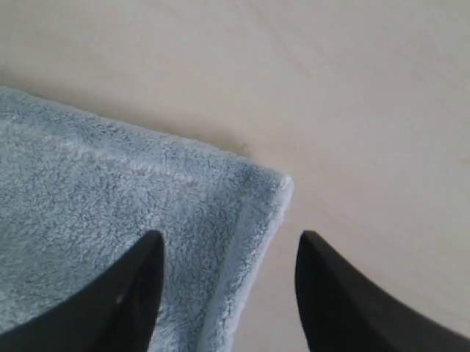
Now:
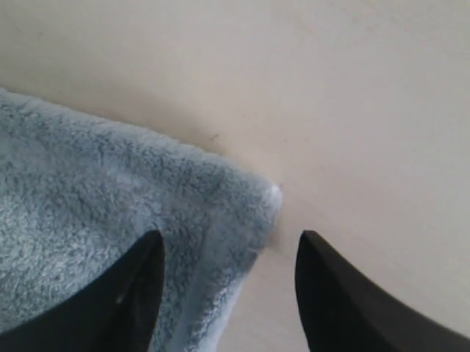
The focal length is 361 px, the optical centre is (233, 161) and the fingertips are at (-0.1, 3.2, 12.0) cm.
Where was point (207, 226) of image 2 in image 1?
[239, 209]
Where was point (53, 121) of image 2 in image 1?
[133, 135]
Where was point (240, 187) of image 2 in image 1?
[264, 177]
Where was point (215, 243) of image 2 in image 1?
[246, 220]
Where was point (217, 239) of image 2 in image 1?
[247, 217]
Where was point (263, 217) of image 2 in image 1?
[281, 197]
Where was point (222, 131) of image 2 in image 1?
[249, 142]
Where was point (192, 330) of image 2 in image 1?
[230, 283]
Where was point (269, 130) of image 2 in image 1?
[283, 139]
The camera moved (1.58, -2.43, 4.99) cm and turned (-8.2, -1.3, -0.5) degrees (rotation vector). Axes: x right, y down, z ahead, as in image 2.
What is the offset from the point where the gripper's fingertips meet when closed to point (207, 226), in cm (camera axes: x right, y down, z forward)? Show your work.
Match in image 1: (239, 209)
Lens distortion: small
Corrected for the turn = (239, 209) rotated by (8.2, 1.3, 0.5) degrees = (247, 157)
Parallax in y = 157 − 226 = -69 px
Pixels from centre = 157 − 161 = -4 px
Depth = (focal length × move down − pixels from centre × move ahead) / parallax = (361 × (-2.43) − (-4) × 4.99) / (-69) = (-877.23 − (-19.96)) / (-69) = -857.27 / (-69) = 12.4 cm
Right of the camera = (x − centre x) × depth / focal length = (207 − 233) × 12.4 / 361 = -0.9 cm
Down from the camera = (y − centre y) × depth / focal length = (226 − 161) × 12.4 / 361 = 2.2 cm
Offset = (right, down, depth) − fingertips = (-0.9, 2.2, 12.4) − (-0.1, 3.2, 12.0) = (-0.8, -1.0, 0.4) cm
If I closed now, would that point be between the fingertips? maybe
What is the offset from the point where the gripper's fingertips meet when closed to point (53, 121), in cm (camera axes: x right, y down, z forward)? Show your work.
Match in image 1: (133, 135)
Lens distortion: small
Corrected for the turn = (133, 135) rotated by (8.2, 1.3, 0.5) degrees = (140, 82)
Parallax in x = 140 − 53 = 87 px
Pixels from centre = 140 − 233 = -93 px
Depth = (focal length × move right − pixels from centre × move ahead) / parallax = (361 × 1.58 − (-93) × 4.99) / 87 = (570.38 − (-464.07)) / 87 = 1034.45 / 87 = 11.9 cm
Right of the camera = (x − centre x) × depth / focal length = (53 − 233) × 11.9 / 361 = -5.9 cm
Down from the camera = (y − centre y) × depth / focal length = (121 − 161) × 11.9 / 361 = -1.3 cm
Offset = (right, down, depth) − fingertips = (-5.9, -1.3, 11.9) − (-0.1, 3.2, 12.0) = (-5.8, -4.5, -0.1) cm
If I closed now, would that point be between the fingertips? no
